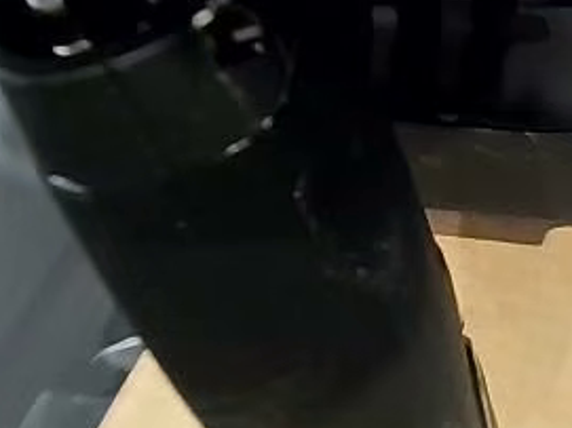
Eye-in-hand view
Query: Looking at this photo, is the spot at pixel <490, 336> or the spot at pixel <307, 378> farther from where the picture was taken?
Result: spot at pixel <490, 336>
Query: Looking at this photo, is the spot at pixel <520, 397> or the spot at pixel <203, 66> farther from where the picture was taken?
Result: spot at pixel <520, 397>
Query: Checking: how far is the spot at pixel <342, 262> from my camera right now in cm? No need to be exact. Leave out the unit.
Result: 7
